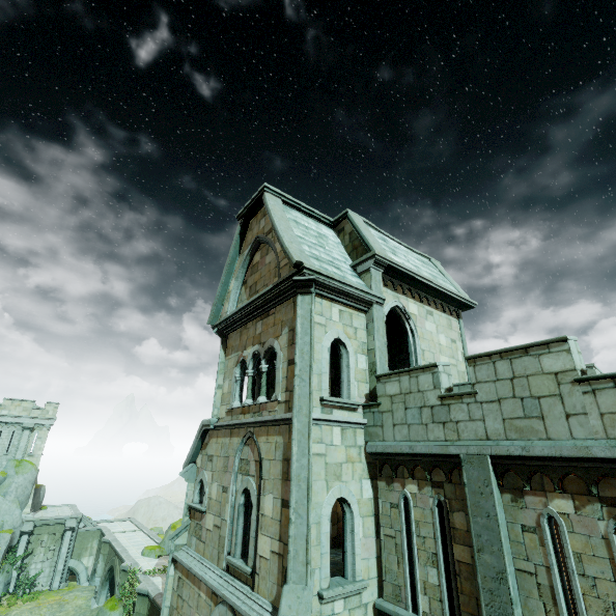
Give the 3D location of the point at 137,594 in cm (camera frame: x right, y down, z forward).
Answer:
(-1041, 1751, 1955)

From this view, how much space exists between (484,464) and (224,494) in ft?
26.5

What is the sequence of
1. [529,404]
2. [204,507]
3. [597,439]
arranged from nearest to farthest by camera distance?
[597,439]
[529,404]
[204,507]

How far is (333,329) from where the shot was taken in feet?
33.9

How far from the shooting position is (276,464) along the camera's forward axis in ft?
29.4

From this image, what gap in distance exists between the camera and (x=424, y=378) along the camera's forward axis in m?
8.67

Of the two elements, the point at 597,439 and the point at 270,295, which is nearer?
the point at 597,439

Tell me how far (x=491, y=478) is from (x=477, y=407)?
144 centimetres

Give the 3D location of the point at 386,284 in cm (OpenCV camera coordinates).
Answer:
(296, -88, 1266)

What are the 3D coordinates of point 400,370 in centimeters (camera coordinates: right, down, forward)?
(259, 175, 926)

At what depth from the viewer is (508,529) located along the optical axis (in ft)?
21.4

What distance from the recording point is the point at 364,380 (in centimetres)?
1049

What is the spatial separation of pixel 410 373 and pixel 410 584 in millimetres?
4951

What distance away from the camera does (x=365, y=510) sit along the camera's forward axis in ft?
29.3

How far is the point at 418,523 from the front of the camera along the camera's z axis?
797 centimetres

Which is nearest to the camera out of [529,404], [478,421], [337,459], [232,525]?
[529,404]

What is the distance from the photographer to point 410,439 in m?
8.53

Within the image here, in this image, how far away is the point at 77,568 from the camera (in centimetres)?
3196

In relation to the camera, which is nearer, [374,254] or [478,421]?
[478,421]

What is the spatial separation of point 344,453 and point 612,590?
544 cm

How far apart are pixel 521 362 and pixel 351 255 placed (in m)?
7.77

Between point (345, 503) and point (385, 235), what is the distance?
11.1 metres

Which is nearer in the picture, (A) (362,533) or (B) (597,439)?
(B) (597,439)
